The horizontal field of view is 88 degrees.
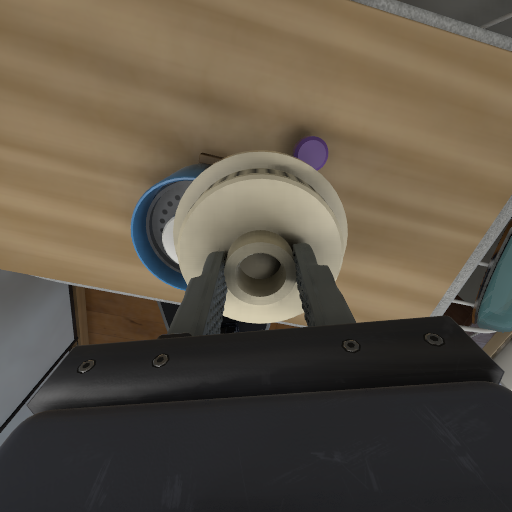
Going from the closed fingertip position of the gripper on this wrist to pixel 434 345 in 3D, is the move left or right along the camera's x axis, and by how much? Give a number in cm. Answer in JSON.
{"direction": "right", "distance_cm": 4.2}

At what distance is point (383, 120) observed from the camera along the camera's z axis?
262 mm

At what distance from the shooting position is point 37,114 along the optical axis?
10.27 inches

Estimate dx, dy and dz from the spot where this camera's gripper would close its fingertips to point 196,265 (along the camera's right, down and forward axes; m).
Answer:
(-0.041, 0.003, 0.005)

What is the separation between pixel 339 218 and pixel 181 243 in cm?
10.6

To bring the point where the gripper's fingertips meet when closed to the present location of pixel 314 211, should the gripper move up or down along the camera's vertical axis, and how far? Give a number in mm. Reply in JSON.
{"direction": "up", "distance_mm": 29}

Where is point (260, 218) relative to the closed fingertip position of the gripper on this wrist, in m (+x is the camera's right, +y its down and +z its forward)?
(0.000, -0.025, -0.010)

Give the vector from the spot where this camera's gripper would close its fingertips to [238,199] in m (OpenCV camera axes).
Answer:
(-0.012, -0.035, -0.015)

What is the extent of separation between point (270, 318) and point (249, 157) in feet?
0.360

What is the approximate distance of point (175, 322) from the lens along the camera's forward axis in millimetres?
104

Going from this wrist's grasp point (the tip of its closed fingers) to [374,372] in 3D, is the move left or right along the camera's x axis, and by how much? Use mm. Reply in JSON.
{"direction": "right", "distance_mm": 25}

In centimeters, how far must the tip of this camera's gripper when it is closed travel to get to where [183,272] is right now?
5.1

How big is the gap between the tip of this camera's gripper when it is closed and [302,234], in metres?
0.031

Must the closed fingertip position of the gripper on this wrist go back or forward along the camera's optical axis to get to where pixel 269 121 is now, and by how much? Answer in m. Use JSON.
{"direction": "forward", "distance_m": 0.099}

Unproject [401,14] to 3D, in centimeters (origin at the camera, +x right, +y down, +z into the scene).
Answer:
(12.8, -21.3, 23.1)

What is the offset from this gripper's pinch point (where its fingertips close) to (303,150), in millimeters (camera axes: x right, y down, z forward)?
(41, -101, 78)

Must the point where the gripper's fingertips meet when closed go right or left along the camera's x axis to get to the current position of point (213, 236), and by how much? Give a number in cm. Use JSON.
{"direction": "left", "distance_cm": 2.8}

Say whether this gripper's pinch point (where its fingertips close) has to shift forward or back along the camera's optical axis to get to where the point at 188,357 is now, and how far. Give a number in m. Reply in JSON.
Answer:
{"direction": "back", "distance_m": 0.093}

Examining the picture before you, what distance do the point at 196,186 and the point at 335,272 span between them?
4.19 inches

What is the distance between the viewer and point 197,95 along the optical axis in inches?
9.95
